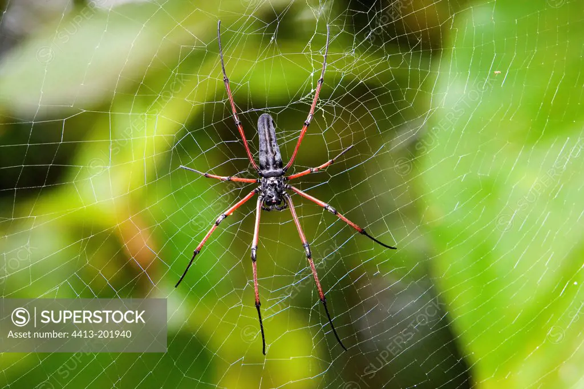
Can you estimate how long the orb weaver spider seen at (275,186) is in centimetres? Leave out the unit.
13.2
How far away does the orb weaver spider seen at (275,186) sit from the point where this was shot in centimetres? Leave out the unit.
18.9
